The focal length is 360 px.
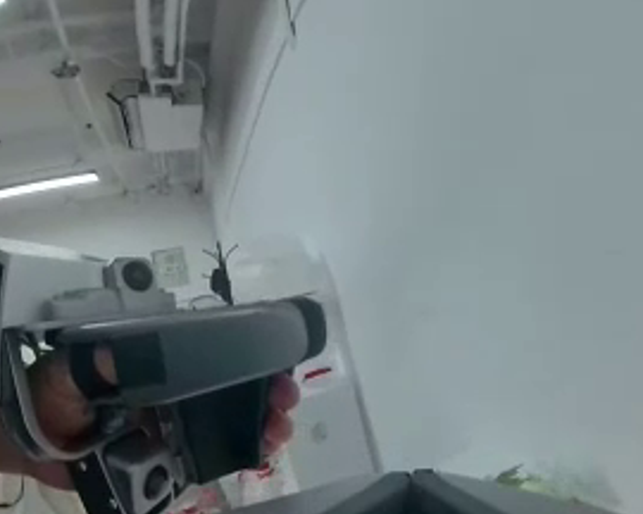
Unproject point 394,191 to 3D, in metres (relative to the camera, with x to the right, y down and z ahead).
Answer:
(0.148, -0.139, 0.741)

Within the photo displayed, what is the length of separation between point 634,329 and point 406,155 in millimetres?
509

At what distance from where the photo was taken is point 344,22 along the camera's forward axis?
2.792ft

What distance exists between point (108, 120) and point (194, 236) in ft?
6.517

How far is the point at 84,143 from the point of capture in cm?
323.5

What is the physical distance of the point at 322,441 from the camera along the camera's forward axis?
994 millimetres

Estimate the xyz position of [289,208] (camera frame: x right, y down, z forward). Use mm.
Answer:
(-129, -194, 1458)

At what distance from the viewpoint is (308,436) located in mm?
991

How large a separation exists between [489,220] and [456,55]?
27.5cm

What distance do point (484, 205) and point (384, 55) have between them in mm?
416

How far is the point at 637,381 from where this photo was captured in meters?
0.295

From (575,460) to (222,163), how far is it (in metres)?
3.159

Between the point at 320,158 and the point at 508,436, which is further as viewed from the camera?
the point at 320,158

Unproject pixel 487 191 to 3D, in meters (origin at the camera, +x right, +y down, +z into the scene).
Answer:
(0.244, -0.104, 0.500)

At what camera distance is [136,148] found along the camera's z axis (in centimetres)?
300.2

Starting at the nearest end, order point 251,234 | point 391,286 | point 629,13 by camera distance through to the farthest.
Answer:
point 629,13, point 391,286, point 251,234

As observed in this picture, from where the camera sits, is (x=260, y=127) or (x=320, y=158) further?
(x=260, y=127)

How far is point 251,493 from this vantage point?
120.2cm

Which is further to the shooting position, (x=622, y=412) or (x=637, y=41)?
(x=622, y=412)

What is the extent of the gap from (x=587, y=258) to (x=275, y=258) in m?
0.910

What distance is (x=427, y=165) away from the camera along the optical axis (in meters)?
0.628

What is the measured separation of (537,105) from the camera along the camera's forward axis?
1.305ft

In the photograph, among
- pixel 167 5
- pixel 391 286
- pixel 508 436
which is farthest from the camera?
pixel 167 5
